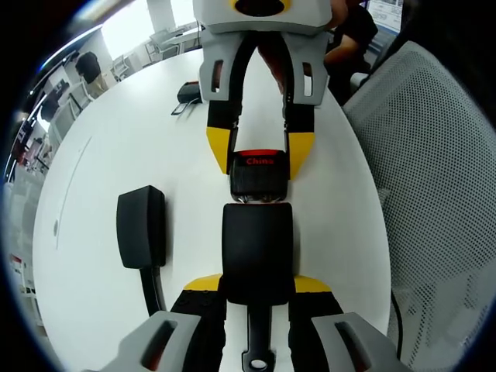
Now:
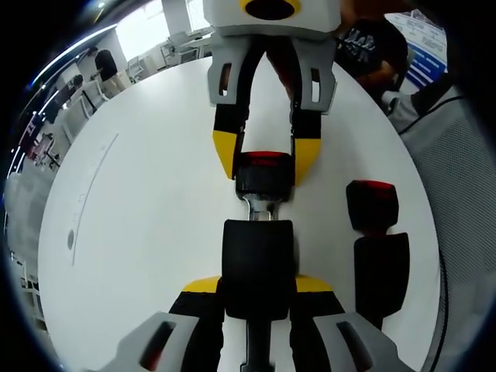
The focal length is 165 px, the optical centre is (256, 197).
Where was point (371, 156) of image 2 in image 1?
hidden
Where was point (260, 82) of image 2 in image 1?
hidden
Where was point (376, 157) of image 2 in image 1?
hidden
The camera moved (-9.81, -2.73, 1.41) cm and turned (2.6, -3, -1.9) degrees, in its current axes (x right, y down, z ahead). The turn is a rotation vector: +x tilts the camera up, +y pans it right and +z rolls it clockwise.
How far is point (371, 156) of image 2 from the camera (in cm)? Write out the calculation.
Same point in image 1: hidden, so can't triangulate
Estimated depth ≈ 17.7 cm
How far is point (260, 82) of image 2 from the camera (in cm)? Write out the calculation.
Same point in image 1: hidden, so can't triangulate
Estimated depth ≈ 26.8 cm
